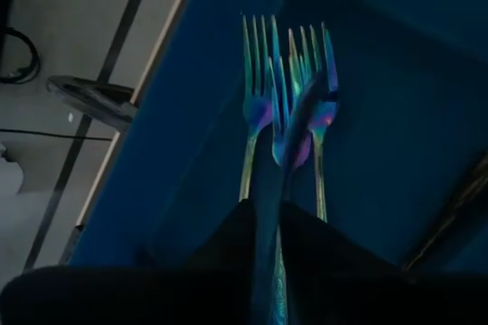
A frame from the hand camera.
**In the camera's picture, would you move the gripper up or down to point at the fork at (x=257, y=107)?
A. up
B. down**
A. up

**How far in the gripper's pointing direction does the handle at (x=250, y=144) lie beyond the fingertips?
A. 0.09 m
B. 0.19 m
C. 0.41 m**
A. 0.09 m

